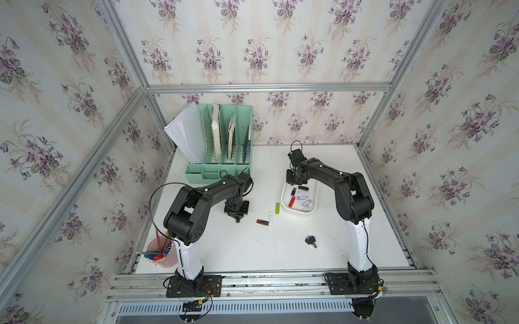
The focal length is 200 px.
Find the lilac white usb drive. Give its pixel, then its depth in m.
(309, 202), 0.971 m
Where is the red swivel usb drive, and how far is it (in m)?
(264, 222), 0.905 m
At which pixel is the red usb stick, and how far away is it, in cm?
(290, 204), 96.0 cm
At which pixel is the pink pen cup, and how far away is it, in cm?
(162, 252), 77.3 cm
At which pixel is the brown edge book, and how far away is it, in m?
(231, 132), 0.999 m
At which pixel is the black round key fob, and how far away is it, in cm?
(310, 240), 83.0 cm
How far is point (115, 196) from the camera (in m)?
0.779
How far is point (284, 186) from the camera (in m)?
0.959
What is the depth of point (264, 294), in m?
0.738
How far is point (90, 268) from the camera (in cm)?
66.4
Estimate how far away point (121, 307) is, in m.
0.708
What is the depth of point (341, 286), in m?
0.740
